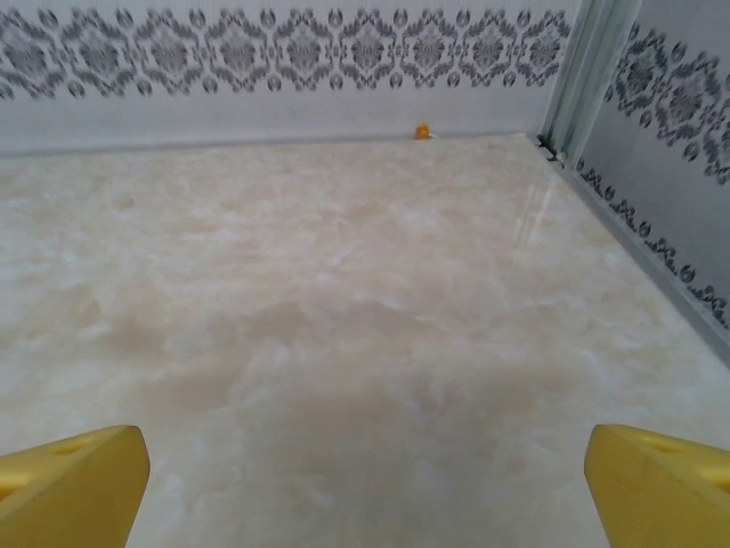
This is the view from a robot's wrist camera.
Pixel (484, 335) sits 10.5 in from the camera.
From where the picture was taken, pixel (286, 71) is about 16.7 in away.
The depth of pixel (404, 22) is 16.2 in.
The distance from pixel (79, 528) to pixel (268, 51) is 16.6 in.
Pixel (268, 51) lies at roughly 16.2 in from the camera.
Of pixel (79, 528) and pixel (408, 432), the one sitting further away is pixel (408, 432).
The estimated depth of pixel (47, 380) from the camera is 9.1 in.
